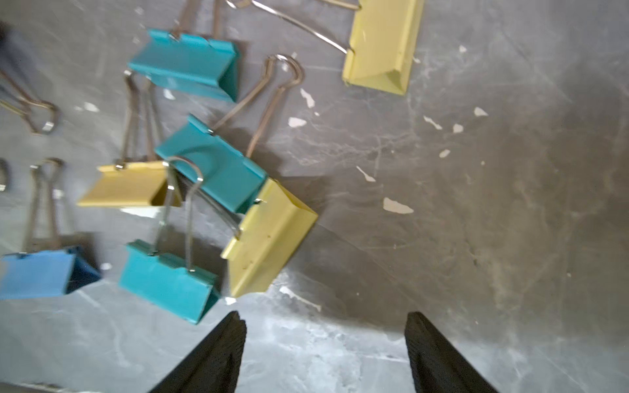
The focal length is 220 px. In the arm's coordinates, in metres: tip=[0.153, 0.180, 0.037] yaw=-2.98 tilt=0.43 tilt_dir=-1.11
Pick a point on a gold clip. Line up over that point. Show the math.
Gold clip: pixel (269, 238)
Spot straight below the gripper: (329, 286)
Gap right in the image ≈ -0.025 m
Gap up in the image ≈ 0.032 m
Image right, in the arm's axes = (cos(yaw), sin(yaw)) = (cos(-2.98), sin(-2.98)) = (-0.987, -0.161)
Image up, in the arm's axes = (-sin(yaw), cos(yaw)) = (0.161, -0.987)
Move = gap right × image right + gap up × image up = -0.025 × (-0.987, -0.161) + 0.032 × (0.161, -0.987) = (0.030, -0.028) m
New position = tip + move = (0.153, 0.180) + (0.030, -0.028) = (0.183, 0.152) m
Distance to move = √(0.030² + (-0.028)²) = 0.041 m
Lined up before the move (within 0.02 m)? 0.041 ≥ 0.02, so no
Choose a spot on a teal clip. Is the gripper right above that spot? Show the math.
Teal clip: pixel (166, 279)
Spot straight below the gripper: (329, 286)
Gap right in the image ≈ -0.089 m
Gap up in the image ≈ 0.006 m
Image right, in the arm's axes = (cos(yaw), sin(yaw)) = (cos(-2.98), sin(-2.98)) = (-0.987, -0.161)
Image up, in the arm's axes = (-sin(yaw), cos(yaw)) = (0.161, -0.987)
Move = gap right × image right + gap up × image up = -0.089 × (-0.987, -0.161) + 0.006 × (0.161, -0.987) = (0.089, 0.008) m
New position = tip + move = (0.153, 0.180) + (0.089, 0.008) = (0.242, 0.188) m
Distance to move = √(0.089² + 0.008²) = 0.089 m
Lined up (within 0.02 m)? 0.089 ≥ 0.02, so no
